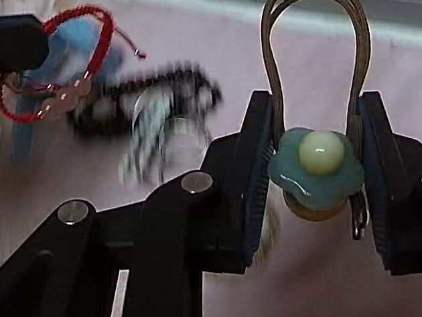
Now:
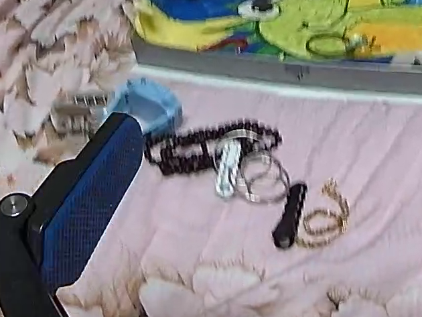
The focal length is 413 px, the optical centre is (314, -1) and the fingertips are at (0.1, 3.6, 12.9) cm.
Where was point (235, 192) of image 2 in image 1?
[139, 173]
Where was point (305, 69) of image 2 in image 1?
out of view
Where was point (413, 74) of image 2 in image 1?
out of view
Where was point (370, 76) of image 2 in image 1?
[369, 3]
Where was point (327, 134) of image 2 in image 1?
[293, 85]
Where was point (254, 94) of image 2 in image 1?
[216, 18]
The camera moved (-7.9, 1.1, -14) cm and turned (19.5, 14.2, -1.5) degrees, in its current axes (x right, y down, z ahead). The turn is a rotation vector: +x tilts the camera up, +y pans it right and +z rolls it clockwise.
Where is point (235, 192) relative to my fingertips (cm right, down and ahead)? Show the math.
Match in image 1: (139, 173)
Lens distortion: large, but it mostly cancels out here
Corrected for the turn = (139, 173) rotated by (-19.5, -14.2, 1.5) degrees = (-85, 427)
Parallax in x = -85 − 235 = -320 px
Pixels from centre = -85 − 314 = -399 px
Depth = (focal length × move right − pixels from centre × move ahead) / parallax = (413 × (-7.9) − (-399) × (-14)) / (-320) = (-3262.7 − 5586) / (-320) = -8848.7 / (-320) = 27.7 cm
Right of the camera ≈ -5.8 cm
Down from the camera ≈ 14.3 cm
Offset = (right, down, depth) − fingertips = (-5.8, 14.3, 27.7) − (0.1, 3.6, 12.9) = (-5.9, 10.7, 14.8) cm
Is that point where the fingertips would close? no
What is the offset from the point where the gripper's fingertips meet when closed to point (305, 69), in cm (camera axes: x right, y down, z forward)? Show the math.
Match in image 1: out of view, so can't triangulate
Estimated depth ≈ 37.0 cm
Right of the camera = (x − centre x) × depth / focal length = (305 − 314) × 37.0 / 413 = -0.8 cm
Down from the camera = (y − centre y) × depth / focal length = (69 − (-1)) × 37.0 / 413 = 6.3 cm
Offset = (right, down, depth) − fingertips = (-0.8, 6.3, 37.0) − (0.1, 3.6, 12.9) = (-0.9, 2.7, 24.1) cm
Is that point where the fingertips would close? no
